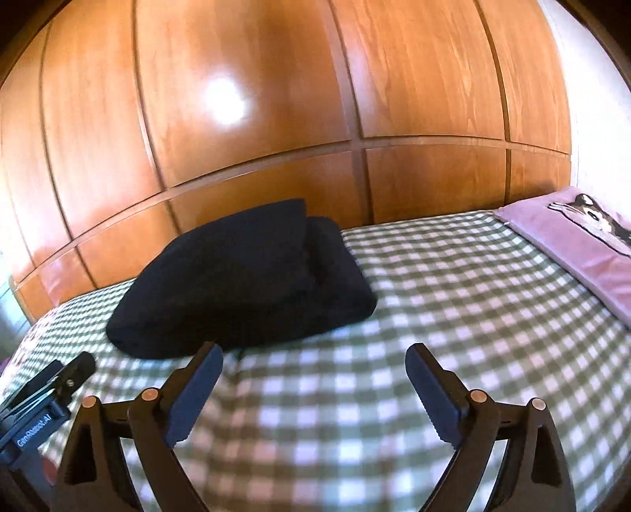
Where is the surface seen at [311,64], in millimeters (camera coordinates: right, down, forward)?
(0, -363, 309)

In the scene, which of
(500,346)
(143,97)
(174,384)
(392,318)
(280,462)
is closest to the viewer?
(174,384)

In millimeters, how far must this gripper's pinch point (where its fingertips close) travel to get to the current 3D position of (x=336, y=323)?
90

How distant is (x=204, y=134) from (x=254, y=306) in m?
0.343

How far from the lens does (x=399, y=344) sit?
0.610 ft

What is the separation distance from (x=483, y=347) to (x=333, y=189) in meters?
0.358

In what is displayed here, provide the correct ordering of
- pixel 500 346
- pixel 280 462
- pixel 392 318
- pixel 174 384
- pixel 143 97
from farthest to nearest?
pixel 143 97 → pixel 392 318 → pixel 500 346 → pixel 280 462 → pixel 174 384

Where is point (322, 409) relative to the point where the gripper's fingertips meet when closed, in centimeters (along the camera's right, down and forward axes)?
(0.7, 6.0, 2.3)

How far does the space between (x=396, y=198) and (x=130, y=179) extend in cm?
54.2

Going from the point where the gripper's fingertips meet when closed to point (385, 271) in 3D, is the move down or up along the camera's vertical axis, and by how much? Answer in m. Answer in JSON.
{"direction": "up", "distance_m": 0.038}

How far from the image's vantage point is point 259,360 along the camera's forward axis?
202mm

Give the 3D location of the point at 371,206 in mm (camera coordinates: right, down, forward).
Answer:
(115, -127, 448)

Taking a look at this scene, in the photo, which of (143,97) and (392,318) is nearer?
(392,318)

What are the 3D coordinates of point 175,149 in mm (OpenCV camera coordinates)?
(-252, -229, 360)

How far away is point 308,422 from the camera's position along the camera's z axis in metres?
0.145

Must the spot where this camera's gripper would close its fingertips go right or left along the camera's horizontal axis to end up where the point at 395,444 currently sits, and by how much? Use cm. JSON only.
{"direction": "right", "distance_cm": 5.1}

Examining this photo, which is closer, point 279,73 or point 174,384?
point 174,384

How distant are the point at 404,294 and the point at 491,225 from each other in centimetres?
26.8

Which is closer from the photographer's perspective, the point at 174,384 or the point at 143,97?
the point at 174,384

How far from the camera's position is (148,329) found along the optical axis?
217 mm

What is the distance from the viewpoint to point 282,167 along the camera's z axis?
1.317ft

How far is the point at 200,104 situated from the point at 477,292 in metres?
0.505

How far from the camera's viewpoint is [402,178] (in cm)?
42.2

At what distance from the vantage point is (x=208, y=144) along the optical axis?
1.200 feet

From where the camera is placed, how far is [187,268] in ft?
0.909

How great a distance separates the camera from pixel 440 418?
6.5 cm
